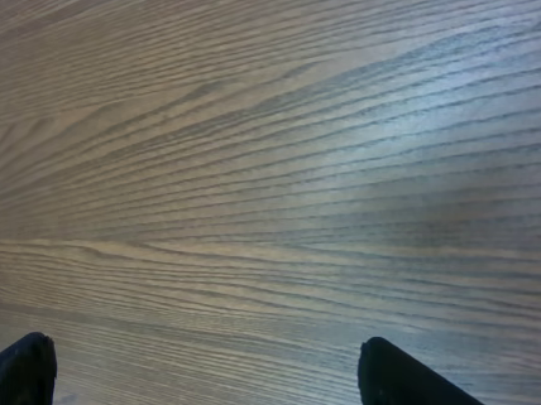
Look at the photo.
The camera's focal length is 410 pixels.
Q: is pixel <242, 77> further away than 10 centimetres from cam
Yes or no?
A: yes
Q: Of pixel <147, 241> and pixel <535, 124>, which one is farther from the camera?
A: pixel <147, 241>
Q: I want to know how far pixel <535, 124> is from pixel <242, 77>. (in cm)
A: 17.3 centimetres
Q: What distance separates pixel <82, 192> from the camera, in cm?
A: 35.8 centimetres
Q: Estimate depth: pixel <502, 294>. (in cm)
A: 24.7 centimetres
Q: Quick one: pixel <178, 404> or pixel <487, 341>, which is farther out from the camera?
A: pixel <178, 404>
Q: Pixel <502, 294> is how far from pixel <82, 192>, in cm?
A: 32.7 centimetres
